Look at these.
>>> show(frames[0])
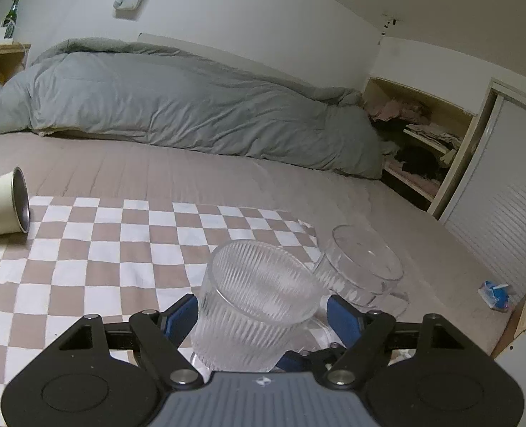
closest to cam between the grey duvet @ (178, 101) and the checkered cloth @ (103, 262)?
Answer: the checkered cloth
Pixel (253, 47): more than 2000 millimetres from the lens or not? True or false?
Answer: false
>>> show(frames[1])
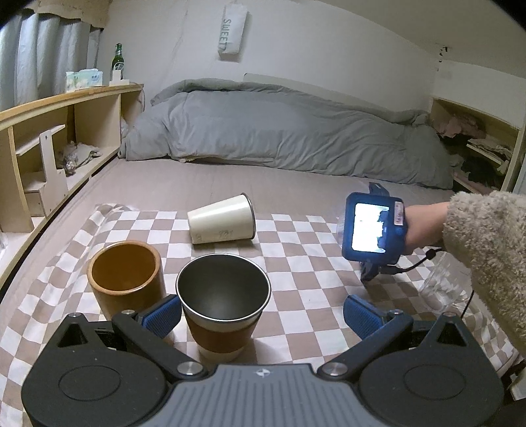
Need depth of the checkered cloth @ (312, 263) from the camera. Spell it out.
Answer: four hundred eighteen millimetres
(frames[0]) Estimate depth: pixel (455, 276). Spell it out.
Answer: seven hundred three millimetres
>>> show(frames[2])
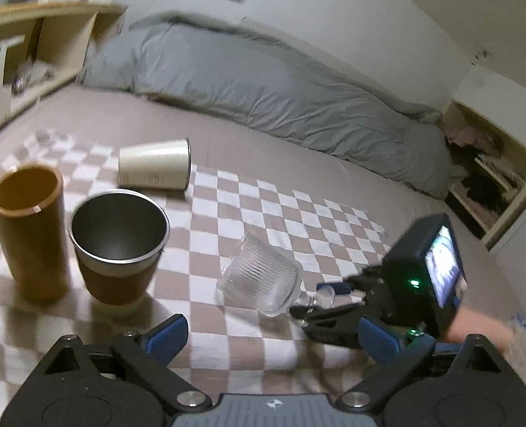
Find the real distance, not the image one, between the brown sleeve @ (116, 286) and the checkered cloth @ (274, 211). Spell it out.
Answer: three hundred thirty-one millimetres
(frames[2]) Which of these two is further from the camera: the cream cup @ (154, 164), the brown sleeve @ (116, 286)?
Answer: the cream cup
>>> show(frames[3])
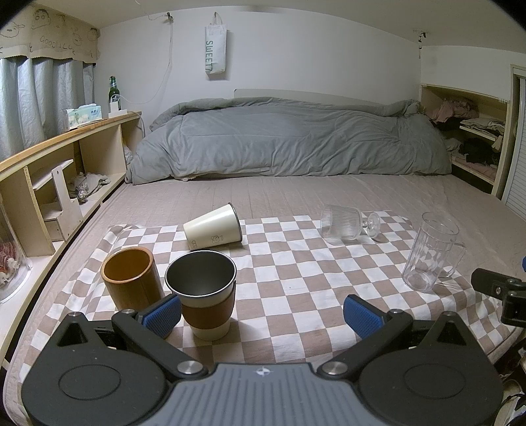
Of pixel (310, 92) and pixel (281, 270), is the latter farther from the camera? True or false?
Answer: false
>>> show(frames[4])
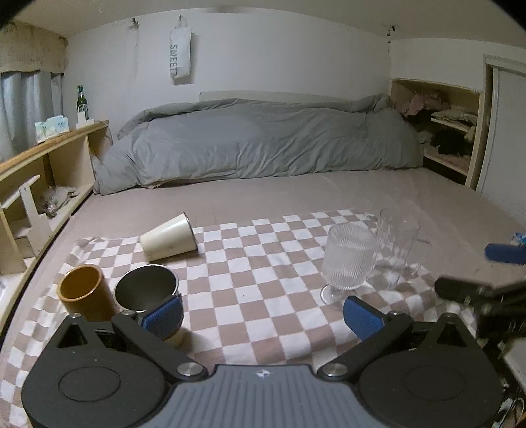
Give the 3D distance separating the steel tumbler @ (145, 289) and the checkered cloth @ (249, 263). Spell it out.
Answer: two hundred eighteen millimetres
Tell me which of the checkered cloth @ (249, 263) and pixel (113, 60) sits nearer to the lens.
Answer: the checkered cloth @ (249, 263)
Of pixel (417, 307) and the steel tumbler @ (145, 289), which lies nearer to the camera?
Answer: the steel tumbler @ (145, 289)
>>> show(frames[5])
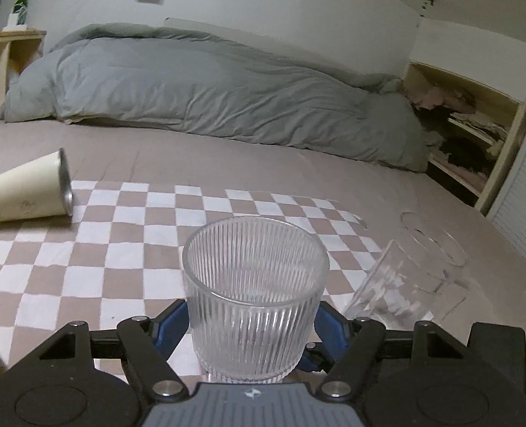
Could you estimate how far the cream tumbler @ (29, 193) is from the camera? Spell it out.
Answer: two hundred thirty-three millimetres
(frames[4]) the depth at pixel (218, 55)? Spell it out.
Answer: one thousand ninety-seven millimetres
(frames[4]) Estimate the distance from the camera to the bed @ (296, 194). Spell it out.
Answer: nine hundred sixty-seven millimetres
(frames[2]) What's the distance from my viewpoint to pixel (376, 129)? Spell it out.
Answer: one thousand two hundred forty-four millimetres
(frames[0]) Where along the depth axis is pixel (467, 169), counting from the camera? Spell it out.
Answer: one thousand thirty millimetres
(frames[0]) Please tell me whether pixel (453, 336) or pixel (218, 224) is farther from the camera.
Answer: pixel (218, 224)
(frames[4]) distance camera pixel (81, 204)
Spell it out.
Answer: eight hundred thirty millimetres
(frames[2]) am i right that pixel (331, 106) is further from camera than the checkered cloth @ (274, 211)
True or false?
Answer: true
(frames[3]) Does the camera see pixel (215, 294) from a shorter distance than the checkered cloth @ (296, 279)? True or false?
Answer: true
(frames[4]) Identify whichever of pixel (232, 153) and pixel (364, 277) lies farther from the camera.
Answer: pixel (232, 153)
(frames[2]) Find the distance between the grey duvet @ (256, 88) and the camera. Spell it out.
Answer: nine hundred ninety-seven millimetres
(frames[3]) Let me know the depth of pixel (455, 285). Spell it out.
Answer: three hundred seventy-nine millimetres
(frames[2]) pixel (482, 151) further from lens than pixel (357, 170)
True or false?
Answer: true
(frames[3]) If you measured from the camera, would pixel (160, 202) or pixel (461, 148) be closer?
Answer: pixel (160, 202)
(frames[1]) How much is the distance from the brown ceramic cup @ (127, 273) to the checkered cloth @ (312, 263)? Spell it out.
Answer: two hundred ninety-nine millimetres
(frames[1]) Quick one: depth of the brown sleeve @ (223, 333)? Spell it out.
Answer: one hundred ninety-six millimetres
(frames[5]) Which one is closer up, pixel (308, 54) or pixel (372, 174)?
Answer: pixel (372, 174)
